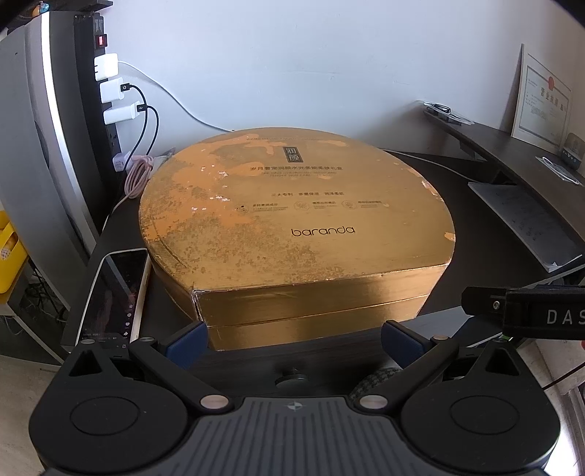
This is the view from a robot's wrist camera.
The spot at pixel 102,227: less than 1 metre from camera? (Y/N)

Y

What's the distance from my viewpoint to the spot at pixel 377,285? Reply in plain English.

It's 0.229 metres away.

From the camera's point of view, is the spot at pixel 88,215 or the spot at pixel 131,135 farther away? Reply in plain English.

I'd go with the spot at pixel 131,135.

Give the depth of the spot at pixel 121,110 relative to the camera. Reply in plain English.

Somewhere near 0.371 metres.

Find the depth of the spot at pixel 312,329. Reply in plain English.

That's 0.254 metres.

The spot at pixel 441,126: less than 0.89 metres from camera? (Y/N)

Y

